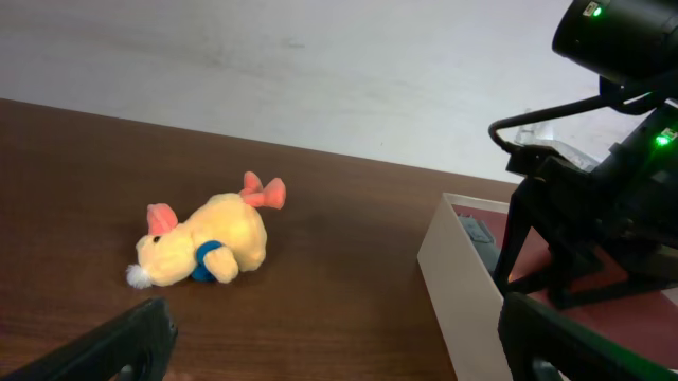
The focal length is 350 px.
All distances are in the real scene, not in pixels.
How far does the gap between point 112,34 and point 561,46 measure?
581mm

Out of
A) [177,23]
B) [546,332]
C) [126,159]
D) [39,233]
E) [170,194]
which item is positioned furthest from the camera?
[177,23]

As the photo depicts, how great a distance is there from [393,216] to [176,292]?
0.949 feet

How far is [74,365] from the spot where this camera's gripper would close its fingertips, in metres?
0.058

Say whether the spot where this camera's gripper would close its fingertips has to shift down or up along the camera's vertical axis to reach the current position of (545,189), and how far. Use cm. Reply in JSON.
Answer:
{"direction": "up", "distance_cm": 3.5}

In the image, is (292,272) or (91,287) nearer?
(91,287)

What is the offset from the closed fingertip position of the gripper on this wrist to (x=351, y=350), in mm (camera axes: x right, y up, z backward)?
(10, -98, -189)

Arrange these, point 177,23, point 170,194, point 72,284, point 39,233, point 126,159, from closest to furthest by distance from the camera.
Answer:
point 72,284, point 39,233, point 170,194, point 126,159, point 177,23

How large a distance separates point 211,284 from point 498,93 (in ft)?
1.786

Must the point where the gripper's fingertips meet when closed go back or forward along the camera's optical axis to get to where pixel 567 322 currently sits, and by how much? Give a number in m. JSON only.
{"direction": "back", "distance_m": 0.021}

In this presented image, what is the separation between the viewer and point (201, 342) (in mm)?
263

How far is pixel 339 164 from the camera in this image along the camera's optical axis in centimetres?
59.0

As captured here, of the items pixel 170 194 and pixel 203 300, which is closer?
pixel 203 300

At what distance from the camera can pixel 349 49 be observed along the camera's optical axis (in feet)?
1.778

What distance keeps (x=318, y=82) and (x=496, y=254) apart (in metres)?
0.385

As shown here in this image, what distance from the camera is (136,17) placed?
50.0 cm

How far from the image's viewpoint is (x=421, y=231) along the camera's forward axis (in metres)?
0.463

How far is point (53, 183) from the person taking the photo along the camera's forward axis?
388 millimetres

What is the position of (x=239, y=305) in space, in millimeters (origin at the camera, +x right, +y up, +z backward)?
(-87, -99, -299)

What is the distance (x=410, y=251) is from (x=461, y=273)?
118 millimetres

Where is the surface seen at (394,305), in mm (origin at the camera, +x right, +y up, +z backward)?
(54, -112, -339)

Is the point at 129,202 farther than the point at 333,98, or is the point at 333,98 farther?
the point at 333,98

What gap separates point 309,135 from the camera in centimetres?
61.0

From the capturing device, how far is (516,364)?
0.088m

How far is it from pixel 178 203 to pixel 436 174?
446 millimetres

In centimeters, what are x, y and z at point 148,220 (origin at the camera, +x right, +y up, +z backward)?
(-16.7, -2.5, -29.8)

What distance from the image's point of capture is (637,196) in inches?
7.42
